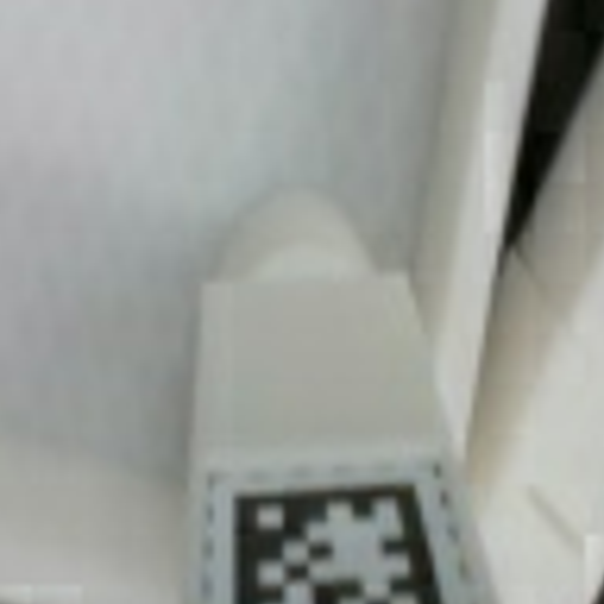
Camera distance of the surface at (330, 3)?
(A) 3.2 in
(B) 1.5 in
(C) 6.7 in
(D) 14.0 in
(C) 6.7 in

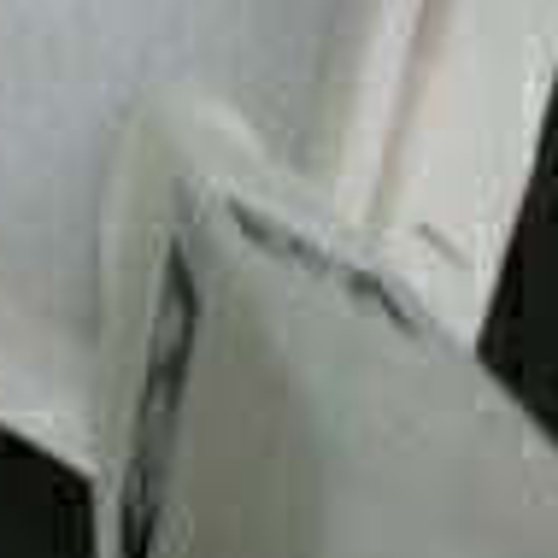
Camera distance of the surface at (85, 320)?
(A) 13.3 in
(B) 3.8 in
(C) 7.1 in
(C) 7.1 in

